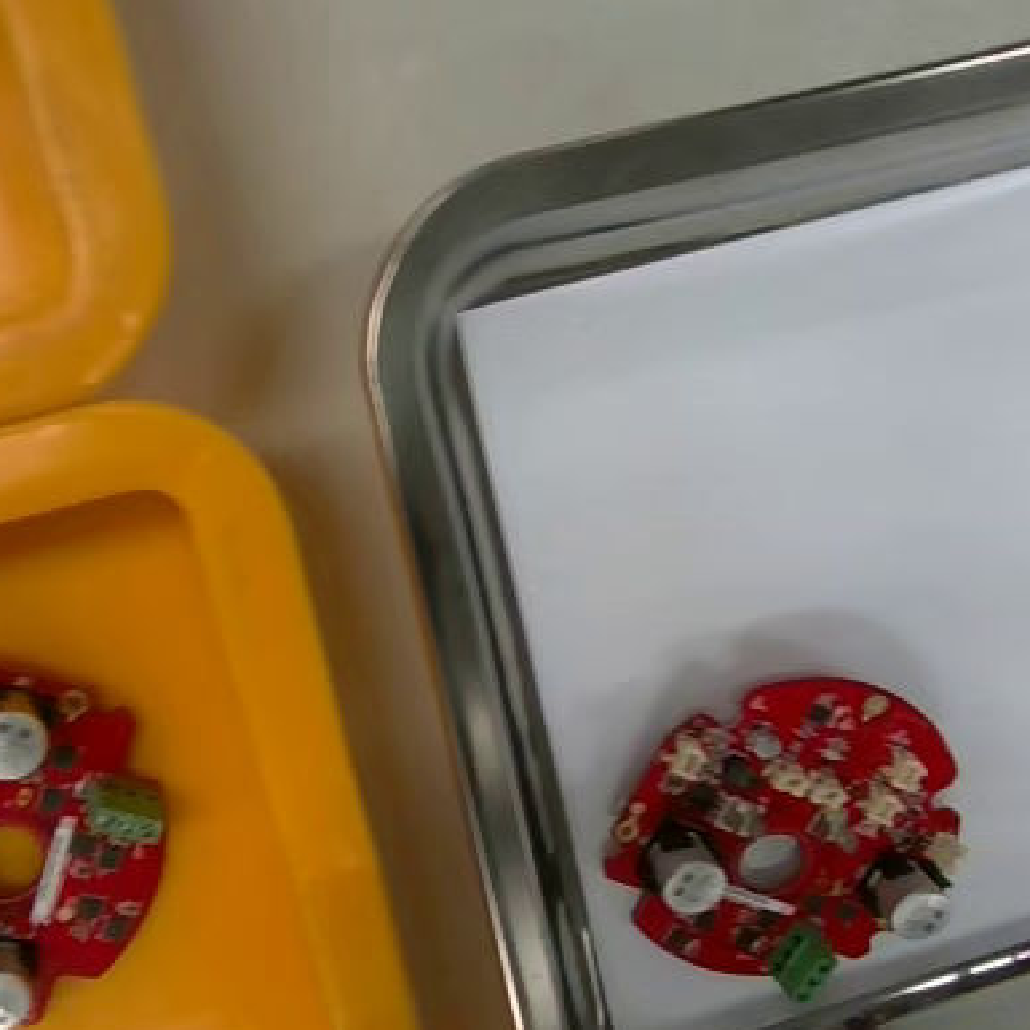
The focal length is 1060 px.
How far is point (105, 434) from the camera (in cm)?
17.2
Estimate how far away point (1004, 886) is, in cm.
29.6
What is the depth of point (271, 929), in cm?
26.9
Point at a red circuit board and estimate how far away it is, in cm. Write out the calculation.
Position in the image: (844, 774)
Edges: (605, 855), (938, 799)
Size in pixels = sqrt((938 - 605)**2 + (855 - 799)**2) = 338 px
Physical size ~ 8.8 cm
Depth = focal length * physical size / size in pixels = 1060 * 8.8 / 338 = 27.6 cm
